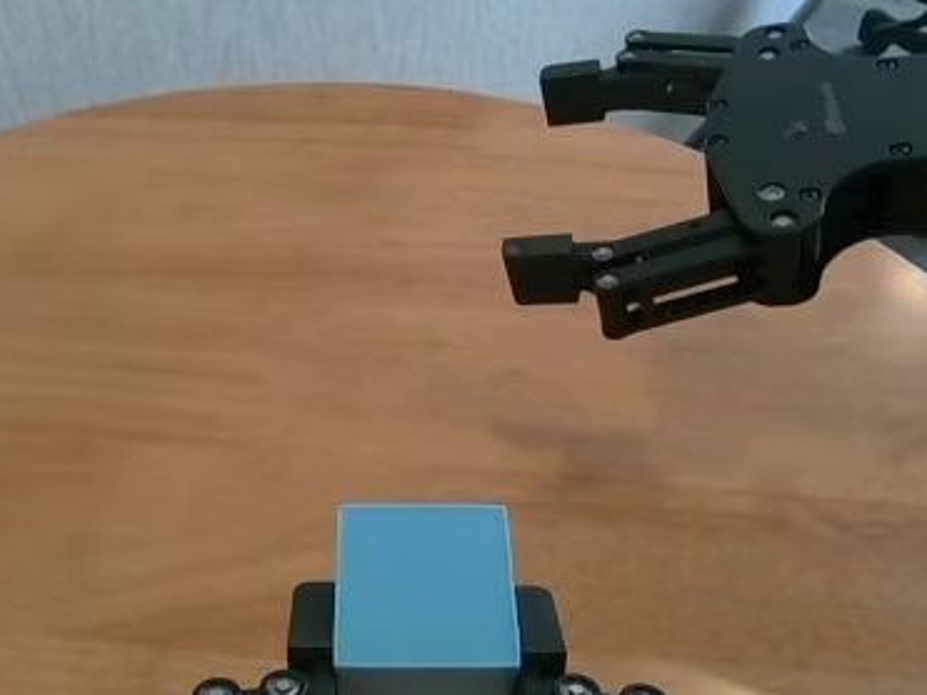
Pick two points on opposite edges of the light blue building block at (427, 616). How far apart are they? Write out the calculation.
True size: about 2.9 cm
Opposite edges: (336, 616), (515, 616)
Size in the image = 515 - 336 = 179 px
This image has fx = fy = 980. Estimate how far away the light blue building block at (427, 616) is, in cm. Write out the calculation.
Depth = focal length * true size / size in the image = 980 * 2.9 / 179 = 15.9 cm
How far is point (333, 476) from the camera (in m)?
0.327
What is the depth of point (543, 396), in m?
0.347
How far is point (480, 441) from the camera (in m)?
0.334
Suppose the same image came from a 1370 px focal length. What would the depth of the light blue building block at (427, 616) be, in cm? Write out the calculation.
Depth = focal length * true size / size in the image = 1370 * 2.9 / 179 = 22.2 cm
